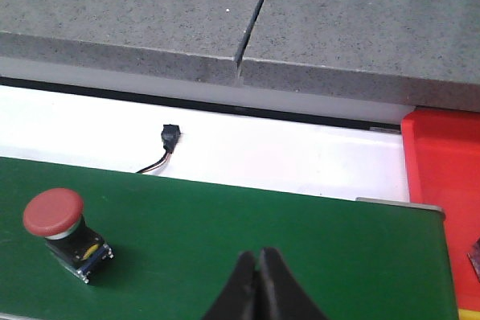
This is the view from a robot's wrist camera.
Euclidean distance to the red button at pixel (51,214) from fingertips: 20.4 cm
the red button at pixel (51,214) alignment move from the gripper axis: 14.0 cm to the left / 4.8 cm down
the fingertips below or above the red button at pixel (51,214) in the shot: below
